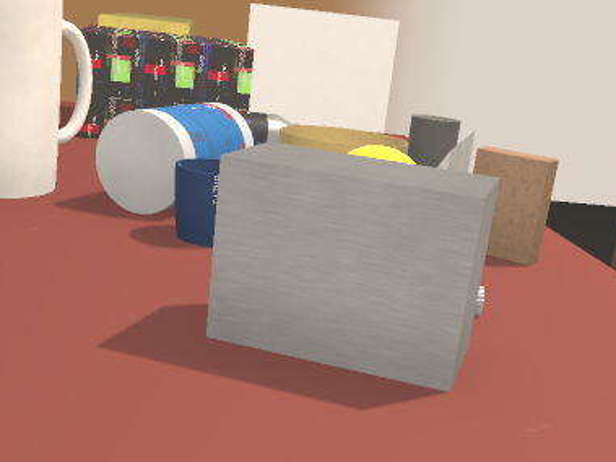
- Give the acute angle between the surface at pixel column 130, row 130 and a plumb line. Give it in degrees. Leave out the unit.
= 0
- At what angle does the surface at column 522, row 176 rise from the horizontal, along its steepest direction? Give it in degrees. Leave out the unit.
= 90
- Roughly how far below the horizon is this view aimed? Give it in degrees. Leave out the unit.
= 13
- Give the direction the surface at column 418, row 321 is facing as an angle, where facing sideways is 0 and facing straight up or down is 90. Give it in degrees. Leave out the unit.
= 0
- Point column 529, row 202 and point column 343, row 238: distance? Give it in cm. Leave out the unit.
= 24
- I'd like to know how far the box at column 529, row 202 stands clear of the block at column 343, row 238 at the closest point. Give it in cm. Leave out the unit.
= 17
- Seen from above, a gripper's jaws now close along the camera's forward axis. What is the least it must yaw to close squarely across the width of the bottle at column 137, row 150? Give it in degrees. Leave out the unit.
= 70
